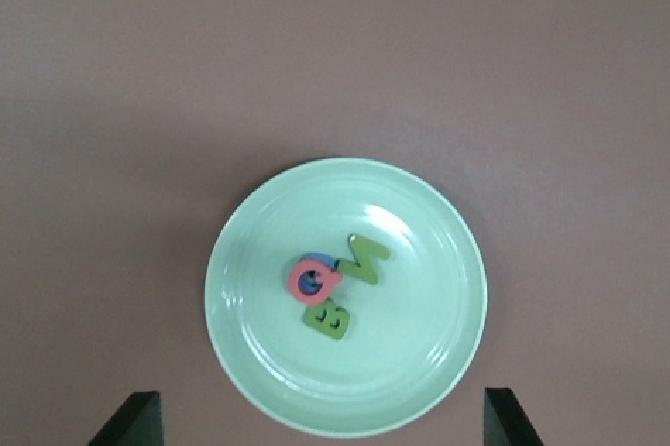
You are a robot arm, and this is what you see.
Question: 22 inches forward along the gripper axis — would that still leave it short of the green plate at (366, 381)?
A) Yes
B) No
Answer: B) No

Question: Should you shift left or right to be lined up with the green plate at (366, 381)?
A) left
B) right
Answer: B) right

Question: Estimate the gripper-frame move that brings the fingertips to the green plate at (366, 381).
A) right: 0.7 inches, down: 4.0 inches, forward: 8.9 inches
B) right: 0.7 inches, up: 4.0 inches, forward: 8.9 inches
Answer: A) right: 0.7 inches, down: 4.0 inches, forward: 8.9 inches

